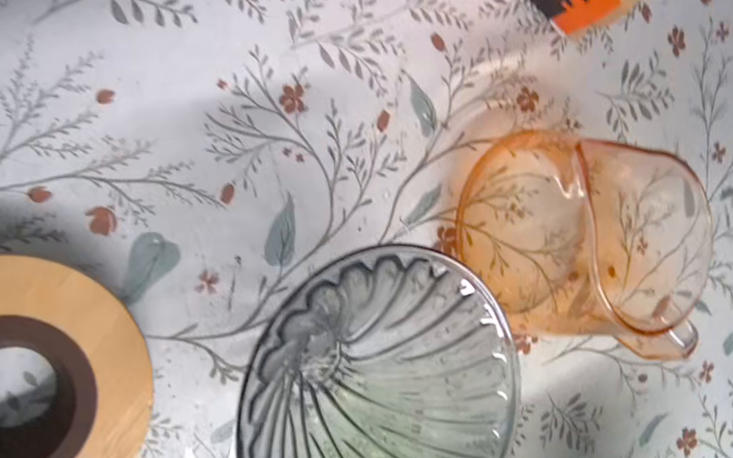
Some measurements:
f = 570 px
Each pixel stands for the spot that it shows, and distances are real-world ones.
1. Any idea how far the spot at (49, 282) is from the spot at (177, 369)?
0.069 m
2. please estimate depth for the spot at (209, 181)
0.249 m
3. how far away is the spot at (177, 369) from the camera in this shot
0.247 m
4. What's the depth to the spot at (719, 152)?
0.398 m
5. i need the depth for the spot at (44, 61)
0.219 m
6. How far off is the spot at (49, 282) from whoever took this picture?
0.200 m
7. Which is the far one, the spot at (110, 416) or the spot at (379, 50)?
The spot at (379, 50)
